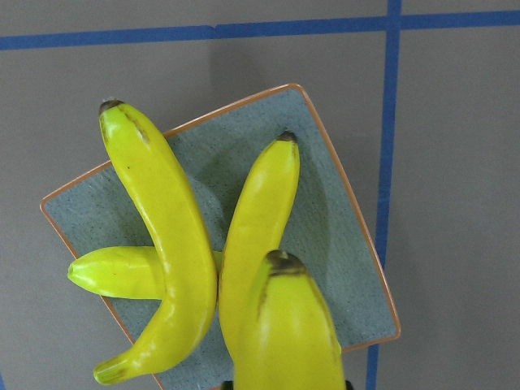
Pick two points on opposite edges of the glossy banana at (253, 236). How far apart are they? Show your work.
Physical size ≈ 14.2 cm
Edge pixels: (222, 328), (290, 131)
Size in the image = √((290 - 222)² + (328 - 131)²) = 208 px
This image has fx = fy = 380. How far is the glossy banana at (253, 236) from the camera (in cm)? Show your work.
Distance from the camera = focal length · physical size / size in the image = 380 · 14.2 / 208 = 25.9 cm
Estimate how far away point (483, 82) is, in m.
0.29
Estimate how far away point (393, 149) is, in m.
0.31
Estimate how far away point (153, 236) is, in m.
0.24
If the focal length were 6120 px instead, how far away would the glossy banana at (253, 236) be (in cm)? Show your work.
Distance from the camera = focal length · physical size / size in the image = 6120 · 14.2 / 208 = 417.8 cm
